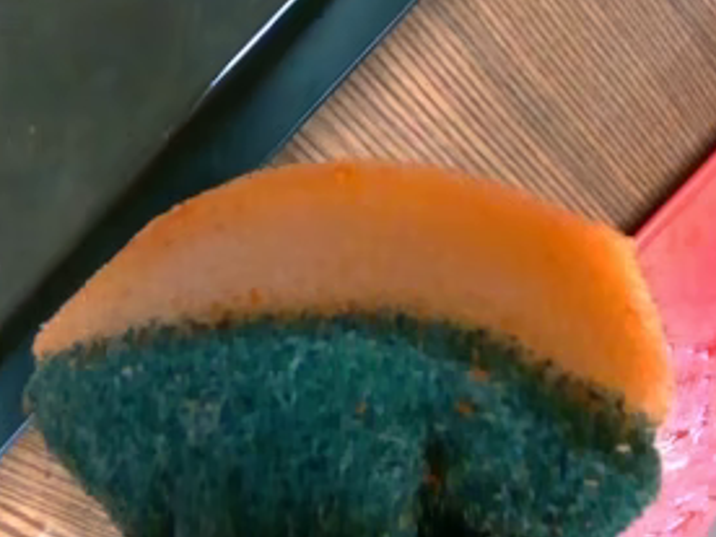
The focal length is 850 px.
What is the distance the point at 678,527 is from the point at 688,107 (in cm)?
15.6

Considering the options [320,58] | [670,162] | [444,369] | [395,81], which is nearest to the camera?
[444,369]

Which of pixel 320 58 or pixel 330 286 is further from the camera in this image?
pixel 320 58

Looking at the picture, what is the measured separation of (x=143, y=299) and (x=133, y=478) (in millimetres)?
16

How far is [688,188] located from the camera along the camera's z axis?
25.2 cm

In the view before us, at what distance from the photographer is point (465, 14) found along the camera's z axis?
21.4cm

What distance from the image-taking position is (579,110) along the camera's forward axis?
0.236 m

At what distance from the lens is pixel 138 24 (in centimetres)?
18.5

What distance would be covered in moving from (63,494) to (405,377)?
18.7 centimetres

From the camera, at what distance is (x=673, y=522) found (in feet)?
1.012

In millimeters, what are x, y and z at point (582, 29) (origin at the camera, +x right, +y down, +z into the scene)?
(60, -64, 227)

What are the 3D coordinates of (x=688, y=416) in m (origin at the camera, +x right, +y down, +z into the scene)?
(0.113, 0.051, 0.292)

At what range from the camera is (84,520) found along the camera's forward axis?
0.230m

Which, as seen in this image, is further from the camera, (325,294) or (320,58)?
(320,58)

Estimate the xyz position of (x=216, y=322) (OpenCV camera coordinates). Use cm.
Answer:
(-1.2, 0.4, 6.8)

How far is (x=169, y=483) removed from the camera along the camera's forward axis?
72mm

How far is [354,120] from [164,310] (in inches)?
5.88

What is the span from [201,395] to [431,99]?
16.3 cm

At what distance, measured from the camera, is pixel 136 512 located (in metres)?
0.075

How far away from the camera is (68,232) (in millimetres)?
195

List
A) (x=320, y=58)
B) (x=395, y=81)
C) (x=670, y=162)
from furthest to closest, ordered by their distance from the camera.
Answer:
(x=670, y=162)
(x=395, y=81)
(x=320, y=58)
